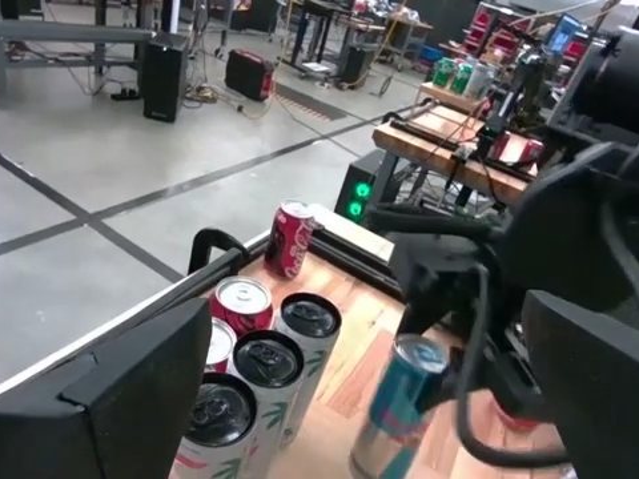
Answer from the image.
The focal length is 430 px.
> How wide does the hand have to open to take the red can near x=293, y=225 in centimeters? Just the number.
6.3
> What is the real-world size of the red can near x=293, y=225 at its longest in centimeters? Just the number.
12.5
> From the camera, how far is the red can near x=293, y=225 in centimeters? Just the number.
67.8
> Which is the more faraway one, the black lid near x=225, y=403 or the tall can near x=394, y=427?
tall can
